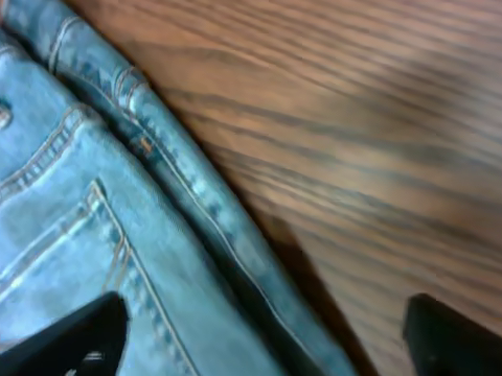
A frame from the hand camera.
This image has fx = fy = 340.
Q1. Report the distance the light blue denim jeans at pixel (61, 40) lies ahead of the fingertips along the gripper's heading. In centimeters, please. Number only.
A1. 10.6

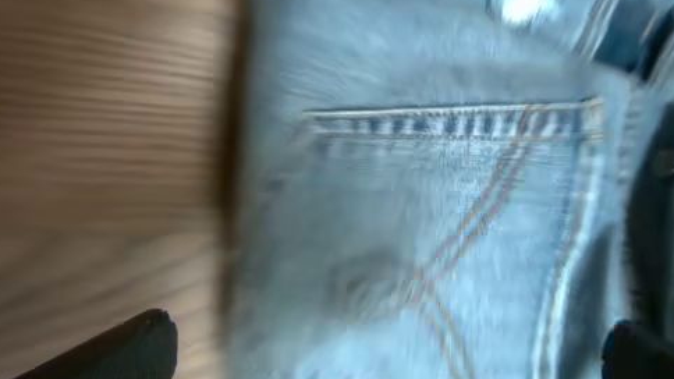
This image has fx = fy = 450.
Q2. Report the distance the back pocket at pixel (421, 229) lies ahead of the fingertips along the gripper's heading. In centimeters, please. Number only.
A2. 13.1

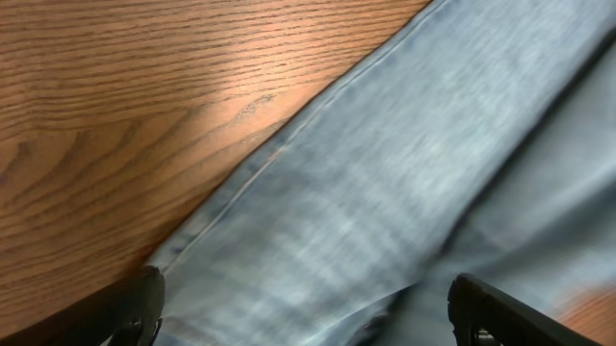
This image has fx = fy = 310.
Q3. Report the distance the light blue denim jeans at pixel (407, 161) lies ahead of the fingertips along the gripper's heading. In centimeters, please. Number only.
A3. 16.3

